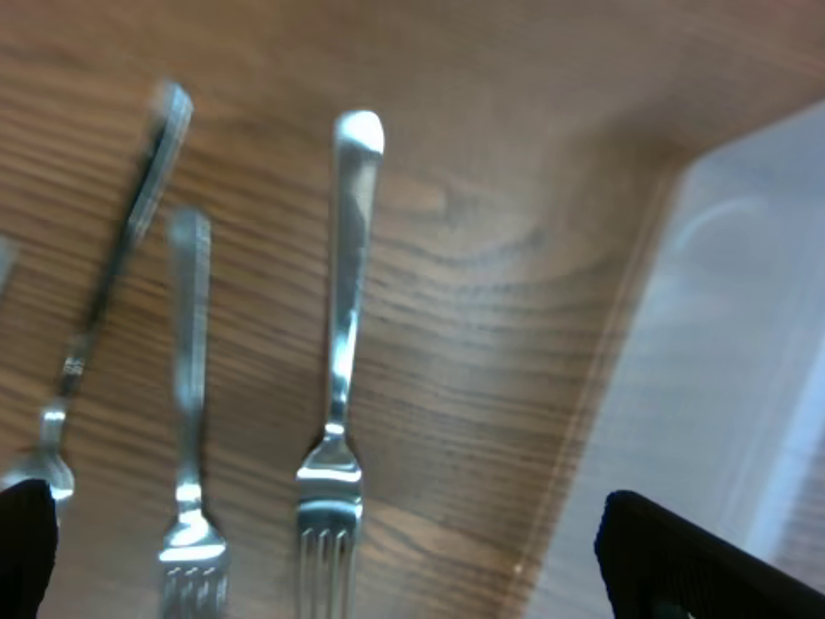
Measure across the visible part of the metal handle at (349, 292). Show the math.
Real size ≈ 12.5 cm
Opposite edges: (342, 436), (360, 112)
Size in the image = sqrt((360 - 342)^2 + (436 - 112)^2) = 324 px
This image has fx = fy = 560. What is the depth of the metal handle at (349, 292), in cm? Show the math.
Distance from the camera = focal length * real size / size in the image = 560 * 12.5 / 324 = 21.6 cm
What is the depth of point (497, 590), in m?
0.221
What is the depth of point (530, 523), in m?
0.220
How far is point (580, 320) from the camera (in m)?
0.218
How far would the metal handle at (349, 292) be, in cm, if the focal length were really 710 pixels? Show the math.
Distance from the camera = focal length * real size / size in the image = 710 * 12.5 / 324 = 27.4 cm
